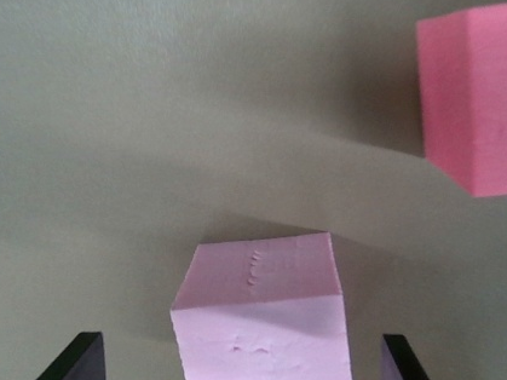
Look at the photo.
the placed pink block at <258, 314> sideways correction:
0.6 centimetres to the right
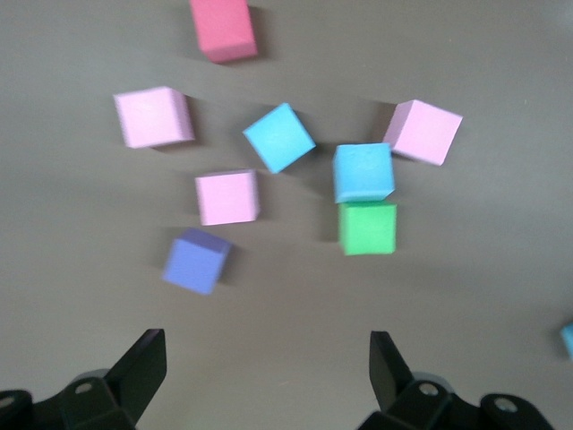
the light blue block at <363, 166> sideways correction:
9.8 centimetres to the right
